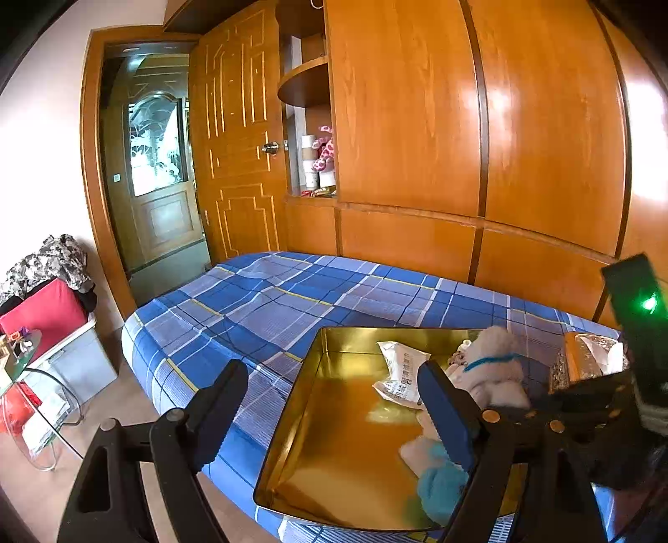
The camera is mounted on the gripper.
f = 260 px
Q: I'd like the distance from the camera to the gold tray at <292, 401>. In millimeters, please. Return JSON.
A: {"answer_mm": 277}
Q: Tell me: the white packet at <403, 372> or the plush toy at <497, 359>, which is nearer the camera? Return JSON.
A: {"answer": "plush toy"}
Q: Judging by depth only, is the point at <335, 198> nearer to the viewer than the wooden wardrobe at <418, 125>? Return JSON.
A: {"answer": false}
Q: How far from the camera would you say the point at <544, 349> is (millimeters)? Return JSON.
A: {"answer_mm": 341}
Q: whether the point at <297, 391> is farther from the viewer than the point at <205, 125>
Return JSON.
A: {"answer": false}
Q: Give me the direct distance from the wooden wardrobe at <418, 125> to the white packet at <403, 372>. In millimeters, please. Return JSON.
A: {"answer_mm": 533}
Q: I need to know if the point at <381, 422> is closer than 100mm to the camera. Return JSON.
A: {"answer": false}
